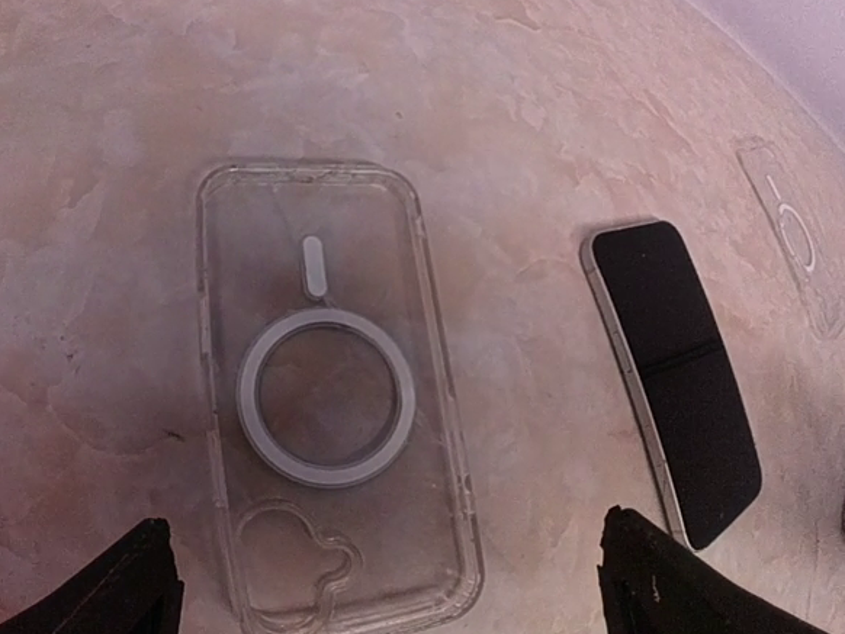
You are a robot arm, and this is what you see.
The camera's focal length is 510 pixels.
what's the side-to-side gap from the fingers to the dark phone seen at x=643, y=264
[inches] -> 5 inches right
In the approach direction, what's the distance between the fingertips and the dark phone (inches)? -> 5 inches
